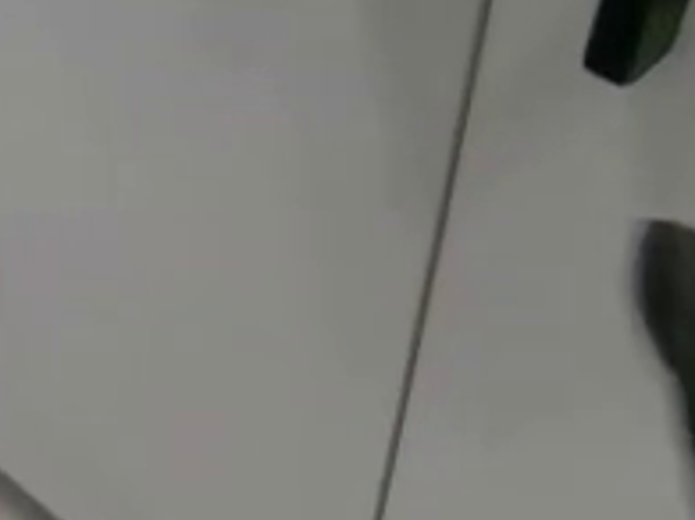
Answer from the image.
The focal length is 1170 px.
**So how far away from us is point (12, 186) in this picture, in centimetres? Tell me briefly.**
Point (12, 186) sits 47.8 centimetres from the camera.

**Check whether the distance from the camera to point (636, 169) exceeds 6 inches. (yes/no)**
Yes

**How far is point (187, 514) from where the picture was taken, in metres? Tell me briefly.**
Along the camera's viewing axis, point (187, 514) is 0.542 metres out.

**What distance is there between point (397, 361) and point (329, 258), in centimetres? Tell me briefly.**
Measured point to point, point (397, 361) and point (329, 258) are 4.0 centimetres apart.

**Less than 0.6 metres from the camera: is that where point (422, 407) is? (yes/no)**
Yes

